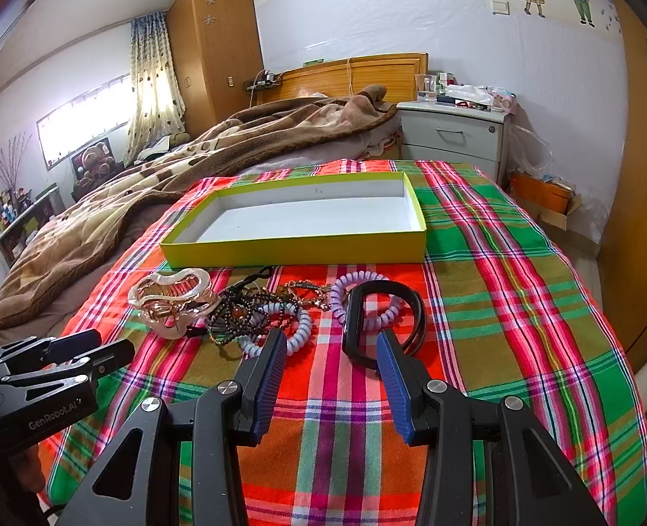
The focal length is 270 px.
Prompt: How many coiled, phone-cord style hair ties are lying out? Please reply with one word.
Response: Two

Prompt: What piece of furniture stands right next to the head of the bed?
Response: A grey nightstand stands next to the head of the bed.

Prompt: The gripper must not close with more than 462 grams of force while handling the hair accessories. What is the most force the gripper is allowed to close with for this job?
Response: The gripper may close with at most 462 grams of force.

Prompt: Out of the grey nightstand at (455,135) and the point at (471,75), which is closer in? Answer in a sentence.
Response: Between the point at (471,75) and the grey nightstand at (455,135), the nearer to the camera turns out to be the grey nightstand at (455,135).

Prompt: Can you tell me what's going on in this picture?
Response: In a bedroom, black robot grippers are positioned in front of hair accessories and a shallow yellow-green tray with a white interior on a bright plaid cloth.

